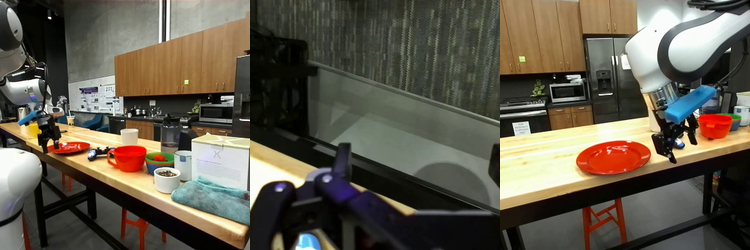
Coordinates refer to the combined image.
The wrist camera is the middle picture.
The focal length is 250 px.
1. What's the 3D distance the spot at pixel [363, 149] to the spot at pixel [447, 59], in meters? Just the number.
0.603
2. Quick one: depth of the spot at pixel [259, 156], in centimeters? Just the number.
30.3
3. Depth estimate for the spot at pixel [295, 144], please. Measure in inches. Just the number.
14.3
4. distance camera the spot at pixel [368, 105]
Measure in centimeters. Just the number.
126.9
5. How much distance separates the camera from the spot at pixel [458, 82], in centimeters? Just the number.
110.6
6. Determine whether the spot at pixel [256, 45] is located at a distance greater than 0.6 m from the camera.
Yes.
